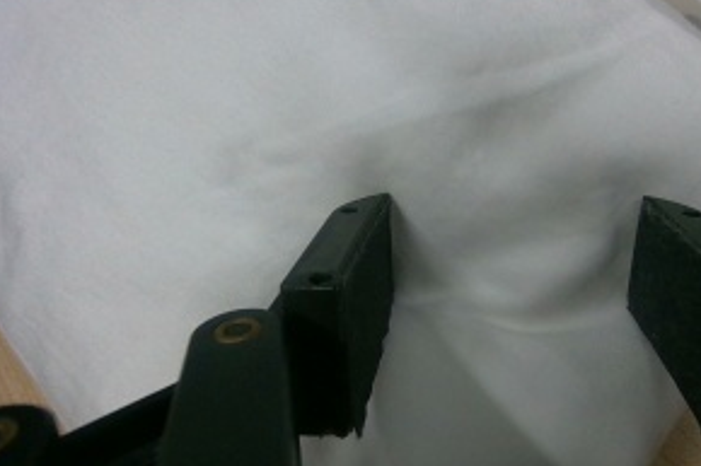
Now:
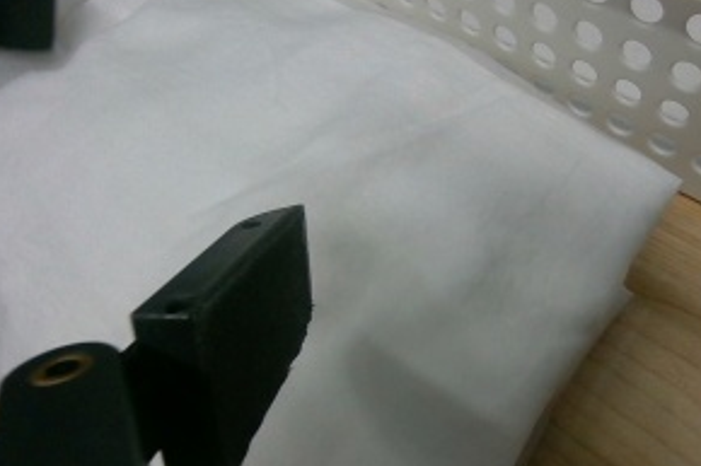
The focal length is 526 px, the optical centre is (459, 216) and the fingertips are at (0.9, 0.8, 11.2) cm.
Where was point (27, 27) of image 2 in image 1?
out of view
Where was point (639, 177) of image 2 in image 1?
out of view
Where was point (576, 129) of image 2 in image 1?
out of view
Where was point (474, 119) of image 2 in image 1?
[622, 60]
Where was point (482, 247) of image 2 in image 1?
[609, 237]
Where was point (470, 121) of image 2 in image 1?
[616, 62]
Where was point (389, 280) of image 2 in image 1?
[497, 266]
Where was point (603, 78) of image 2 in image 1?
out of view
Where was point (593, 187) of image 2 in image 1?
out of view
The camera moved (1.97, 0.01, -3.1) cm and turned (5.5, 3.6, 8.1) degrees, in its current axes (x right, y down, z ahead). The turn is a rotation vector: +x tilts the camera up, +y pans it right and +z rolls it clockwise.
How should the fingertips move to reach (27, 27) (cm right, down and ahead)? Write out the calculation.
Same point in image 1: out of view, so can't triangulate
Depth by eye ≈ 21.5 cm
Right of the camera ≈ -17.8 cm
Down from the camera ≈ -7.8 cm
From the fingertips = (right, down, depth) − fingertips = (-17.8, -7.8, 21.5) − (0.9, 0.8, 11.2) = (-18.7, -8.6, 10.3) cm
Would the fingertips close on that exact spot? no
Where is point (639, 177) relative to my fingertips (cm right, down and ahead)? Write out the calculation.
Same point in image 1: out of view, so can't triangulate
Depth by eye ≈ 14.9 cm
Right of the camera = (x − centre x) × depth ÷ focal length = (639 − 459) × 14.9 ÷ 526 = 5.1 cm
Down from the camera = (y − centre y) × depth ÷ focal length = (177 − 216) × 14.9 ÷ 526 = -1.1 cm
From the fingertips = (right, down, depth) − fingertips = (5.1, -1.1, 14.9) − (0.9, 0.8, 11.2) = (4.2, -1.9, 3.7) cm
Would the fingertips close on that exact spot? no
